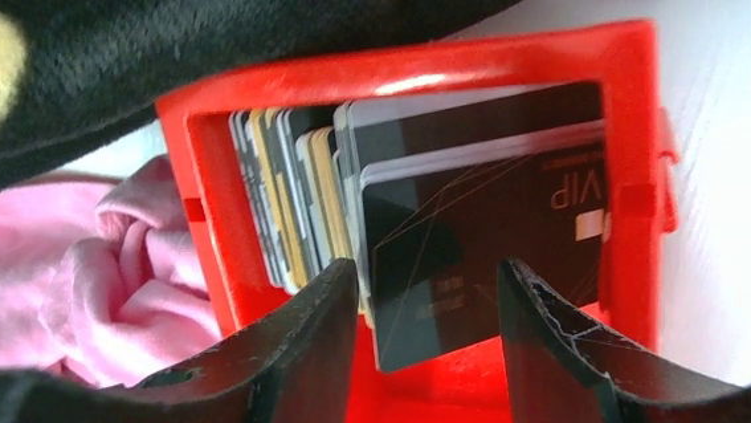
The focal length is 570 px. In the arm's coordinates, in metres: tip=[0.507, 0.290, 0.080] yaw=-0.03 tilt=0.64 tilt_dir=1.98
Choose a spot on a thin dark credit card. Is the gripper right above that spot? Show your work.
Thin dark credit card: at (464, 218)
Where the gripper would land: (425, 268)
Error right in the picture ≈ 0.011 m
Error up in the picture ≈ 0.016 m
Picture right, in the arm's axes = (cos(yaw), sin(yaw)) = (cos(-0.03), sin(-0.03)) = (1.000, -0.030)
Picture up, in the arm's axes = (-sin(yaw), cos(yaw)) = (0.030, 1.000)
Move = error right × picture right + error up × picture up = 0.011 × (1.000, -0.030) + 0.016 × (0.030, 1.000) = (0.011, 0.016) m
New position = tip + move = (0.507, 0.290) + (0.011, 0.016) = (0.518, 0.306) m
Distance to move = √(0.011² + 0.016²) = 0.019 m
Lined up (within 0.02 m)? 0.019 < 0.02, so yes
